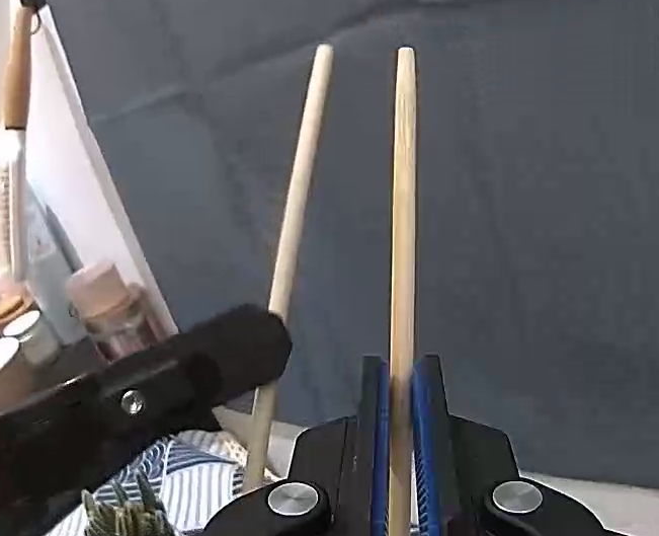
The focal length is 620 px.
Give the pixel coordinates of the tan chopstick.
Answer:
(400, 258)

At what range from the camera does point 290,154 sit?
1.279 feet

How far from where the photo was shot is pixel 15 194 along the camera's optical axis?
50.5 cm

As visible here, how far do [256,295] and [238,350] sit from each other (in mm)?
358

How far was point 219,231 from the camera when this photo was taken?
484mm

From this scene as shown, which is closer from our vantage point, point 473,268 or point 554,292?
point 554,292

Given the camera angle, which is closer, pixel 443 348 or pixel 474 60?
pixel 474 60

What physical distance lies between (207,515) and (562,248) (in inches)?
14.07

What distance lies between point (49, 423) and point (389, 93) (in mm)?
259

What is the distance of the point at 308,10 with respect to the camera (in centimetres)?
32.4

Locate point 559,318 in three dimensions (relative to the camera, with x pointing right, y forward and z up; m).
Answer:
(0.125, 0.323, -0.029)

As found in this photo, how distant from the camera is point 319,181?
0.385 m

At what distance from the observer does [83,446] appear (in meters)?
0.109

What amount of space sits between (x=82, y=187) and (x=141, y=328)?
0.159 metres

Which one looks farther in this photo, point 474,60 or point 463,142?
point 463,142

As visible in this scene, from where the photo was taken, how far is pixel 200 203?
1.582ft

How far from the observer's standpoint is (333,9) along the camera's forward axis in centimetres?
31.4

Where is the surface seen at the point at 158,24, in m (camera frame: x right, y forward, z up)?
(-0.126, 0.413, 0.172)
